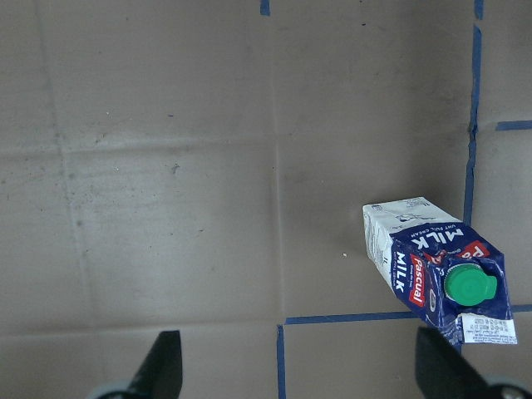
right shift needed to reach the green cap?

yes

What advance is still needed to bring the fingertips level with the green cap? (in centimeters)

13 centimetres

